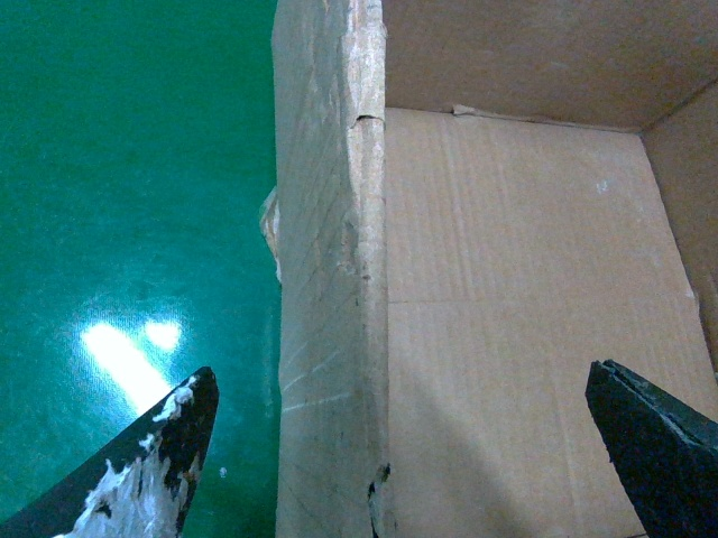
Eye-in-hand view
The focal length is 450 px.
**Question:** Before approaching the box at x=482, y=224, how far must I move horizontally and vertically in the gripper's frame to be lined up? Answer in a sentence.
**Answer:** It's 0.071 m right and 0.056 m down.

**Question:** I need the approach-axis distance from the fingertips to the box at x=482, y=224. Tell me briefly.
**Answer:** 0.214 m ahead.

